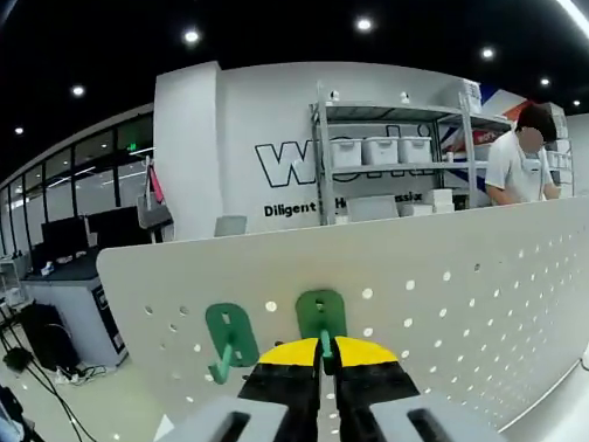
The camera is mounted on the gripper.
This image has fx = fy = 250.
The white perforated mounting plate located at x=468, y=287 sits 12.6 cm from the camera.
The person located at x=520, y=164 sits 85.5 cm from the camera.
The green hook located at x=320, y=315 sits 12.3 cm from the camera.
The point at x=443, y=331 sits 13.0 cm from the camera.
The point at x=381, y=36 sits 208.6 cm from the camera.
